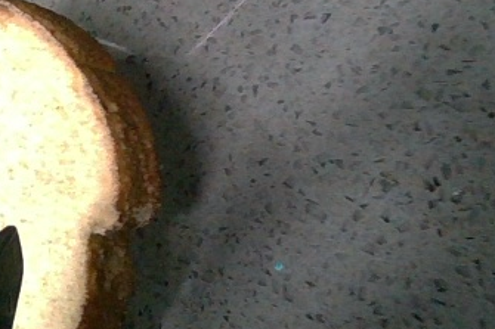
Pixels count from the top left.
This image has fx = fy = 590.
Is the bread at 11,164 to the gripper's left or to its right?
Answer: left
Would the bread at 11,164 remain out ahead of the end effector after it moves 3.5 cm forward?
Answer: Yes.
